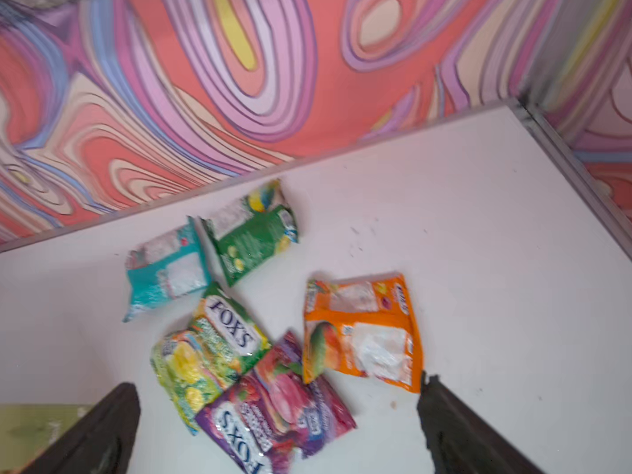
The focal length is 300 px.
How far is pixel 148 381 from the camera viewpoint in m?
0.427

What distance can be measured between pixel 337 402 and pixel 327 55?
455 millimetres

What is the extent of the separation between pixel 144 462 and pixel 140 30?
54.5cm

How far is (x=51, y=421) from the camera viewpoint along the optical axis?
0.277 metres

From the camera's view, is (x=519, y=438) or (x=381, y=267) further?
(x=381, y=267)

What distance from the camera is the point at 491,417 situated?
366mm

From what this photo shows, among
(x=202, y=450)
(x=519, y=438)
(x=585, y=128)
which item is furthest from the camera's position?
(x=585, y=128)

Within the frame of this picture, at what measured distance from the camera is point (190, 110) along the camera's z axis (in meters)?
0.478

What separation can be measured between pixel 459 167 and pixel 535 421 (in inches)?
13.09

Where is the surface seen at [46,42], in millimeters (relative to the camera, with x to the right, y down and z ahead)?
(-365, -246, 352)

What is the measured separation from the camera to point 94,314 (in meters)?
0.491

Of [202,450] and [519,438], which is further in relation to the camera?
[202,450]

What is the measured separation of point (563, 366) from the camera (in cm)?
38.2

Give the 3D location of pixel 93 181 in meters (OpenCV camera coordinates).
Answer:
(-0.449, -0.105, 0.545)

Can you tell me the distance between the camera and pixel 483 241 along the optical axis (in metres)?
0.458

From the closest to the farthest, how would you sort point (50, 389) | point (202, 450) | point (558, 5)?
1. point (202, 450)
2. point (50, 389)
3. point (558, 5)

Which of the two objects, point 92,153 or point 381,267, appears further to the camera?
point 92,153

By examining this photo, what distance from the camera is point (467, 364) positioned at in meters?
0.392

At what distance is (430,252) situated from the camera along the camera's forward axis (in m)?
0.460

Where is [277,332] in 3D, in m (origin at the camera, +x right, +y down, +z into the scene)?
(-0.059, 0.129, 0.434)

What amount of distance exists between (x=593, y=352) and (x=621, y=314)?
5.9 centimetres

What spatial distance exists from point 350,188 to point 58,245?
620mm

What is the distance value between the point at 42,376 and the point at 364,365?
52.6cm
